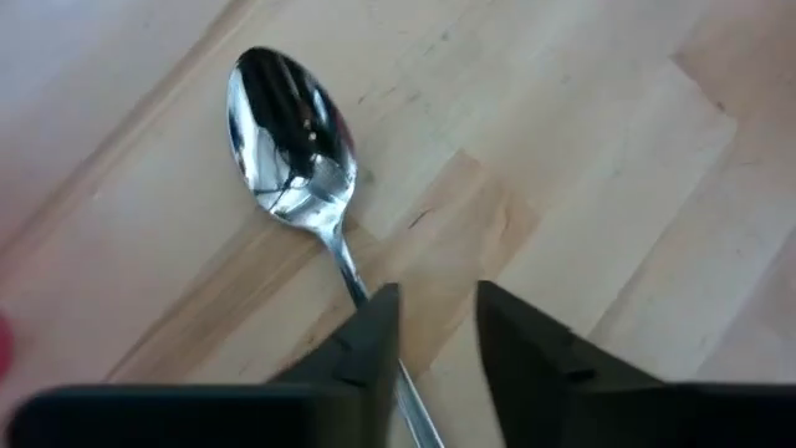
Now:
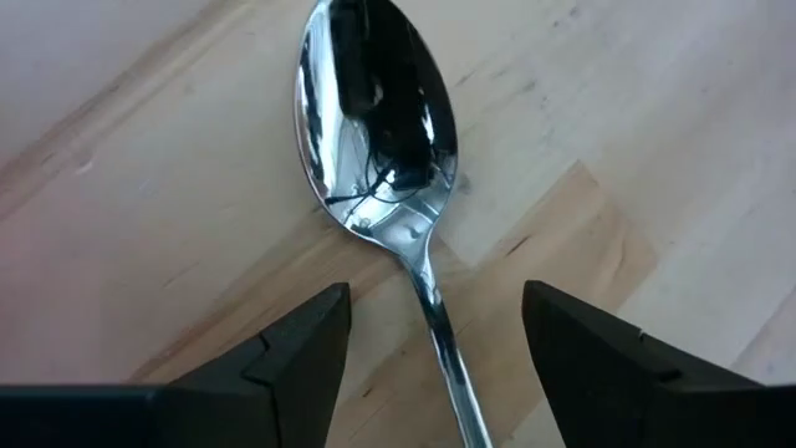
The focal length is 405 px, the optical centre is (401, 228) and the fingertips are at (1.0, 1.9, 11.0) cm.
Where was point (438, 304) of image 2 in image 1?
[355, 270]
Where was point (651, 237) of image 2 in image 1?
[530, 202]
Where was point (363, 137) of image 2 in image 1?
[274, 145]
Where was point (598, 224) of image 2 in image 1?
[483, 196]
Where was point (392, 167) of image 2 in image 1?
[300, 166]
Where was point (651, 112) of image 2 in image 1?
[519, 103]
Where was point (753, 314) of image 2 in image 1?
[625, 258]
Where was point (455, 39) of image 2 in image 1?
[352, 70]
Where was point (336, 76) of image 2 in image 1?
[250, 108]
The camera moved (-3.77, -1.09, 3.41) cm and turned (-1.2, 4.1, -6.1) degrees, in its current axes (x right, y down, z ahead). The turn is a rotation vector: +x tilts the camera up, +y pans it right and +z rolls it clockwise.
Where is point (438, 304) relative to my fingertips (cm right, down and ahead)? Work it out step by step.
Match in image 1: (355, 270)
Lens distortion: small
With the camera's turn undone = (355, 270) rotated by (1.2, -4.1, 6.1) degrees = (322, 255)
Disparity in x = 322 - 438 = -116 px
Pixels from centre = 322 - 401 = -79 px
Depth = (focal length * move right - pixels from centre * move ahead) / disparity = (405 * (-3.77) - (-79) * 3.41) / (-116) = (-1526.85 - (-269.39)) / (-116) = -1257.46 / (-116) = 10.8 cm
Right of the camera = (x - centre x) * depth / focal length = (438 - 401) * 10.8 / 405 = 1.0 cm
Down from the camera = (y - centre y) * depth / focal length = (304 - 228) * 10.8 / 405 = 2.0 cm
Offset = (right, down, depth) - fingertips = (1.0, 2.0, 10.8) - (1.0, 1.9, 11.0) = (0.0, 0.1, -0.2) cm
Is that point where the fingertips would close? yes
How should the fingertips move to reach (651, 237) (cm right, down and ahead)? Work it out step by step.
Match in image 1: (530, 202)
Lens distortion: small
With the camera's turn undone = (530, 202) rotated by (1.2, -4.1, 6.1) degrees = (501, 206)
Disparity in x = 501 - 651 = -150 px
Pixels from centre = 501 - 401 = 100 px
Depth = (focal length * move right - pixels from centre * move ahead) / disparity = (405 * (-3.77) - 100 * 3.41) / (-150) = (-1526.85 - 341) / (-150) = -1867.85 / (-150) = 12.5 cm
Right of the camera = (x - centre x) * depth / focal length = (651 - 401) * 12.5 / 405 = 7.7 cm
Down from the camera = (y - centre y) * depth / focal length = (237 - 228) * 12.5 / 405 = 0.3 cm
Offset = (right, down, depth) - fingertips = (7.7, 0.3, 12.5) - (1.0, 1.9, 11.0) = (6.7, -1.6, 1.5) cm
Is that point where the fingertips would close? no
